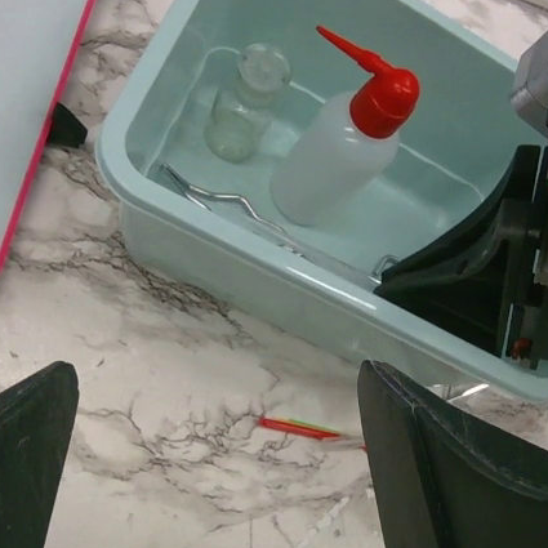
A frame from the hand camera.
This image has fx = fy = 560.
Which way would a fan aimed from the lid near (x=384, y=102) at the bottle near (x=240, y=116) push the air, left or right as seen by the camera?
left

Which way do you tap the lid, right or left in this view, to open the gap between it and the bottle near (x=240, y=116)?
right

